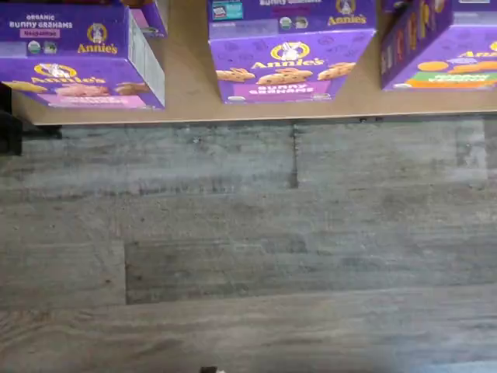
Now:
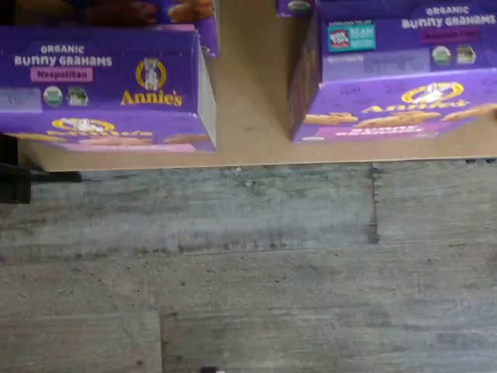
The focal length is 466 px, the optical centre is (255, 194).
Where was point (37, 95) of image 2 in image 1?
[24, 46]
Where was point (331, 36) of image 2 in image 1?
[214, 9]
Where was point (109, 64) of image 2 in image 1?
[70, 27]
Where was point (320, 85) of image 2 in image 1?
[209, 41]
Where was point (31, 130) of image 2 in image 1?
[21, 77]
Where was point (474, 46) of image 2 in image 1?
[307, 17]
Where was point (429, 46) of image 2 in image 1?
[277, 17]
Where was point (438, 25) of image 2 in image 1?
[283, 3]
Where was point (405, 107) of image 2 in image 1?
[280, 64]
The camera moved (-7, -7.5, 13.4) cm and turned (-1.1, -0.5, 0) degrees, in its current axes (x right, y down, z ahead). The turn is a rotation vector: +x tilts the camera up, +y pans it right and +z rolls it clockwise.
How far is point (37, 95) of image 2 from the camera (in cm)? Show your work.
Match in image 1: (24, 46)
Lens distortion: small
Corrected for the turn = (24, 46) rotated by (1.1, 0.5, 0) degrees = (28, 37)
Disparity in y = 37 - 95 = -58 px
Pixels from centre = 37 - 194 = -157 px
Depth = (focal length * move down - pixels from centre * move ahead) / disparity = (466 * (-7.5) - (-157) * 13.4) / (-58) = (-3495 - (-2103.8)) / (-58) = -1391.2 / (-58) = 24.0 cm
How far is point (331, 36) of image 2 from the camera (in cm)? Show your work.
Match in image 1: (214, 9)
Lens distortion: small
Corrected for the turn = (214, 9) rotated by (1.1, 0.5, 0) degrees = (218, -1)
Disparity in x = 218 - 331 = -113 px
Pixels from centre = 218 - 255 = -37 px
Depth = (focal length * move right - pixels from centre * move ahead) / disparity = (466 * (-7) - (-37) * 13.4) / (-113) = (-3262 - (-495.8)) / (-113) = -2766.2 / (-113) = 24.5 cm
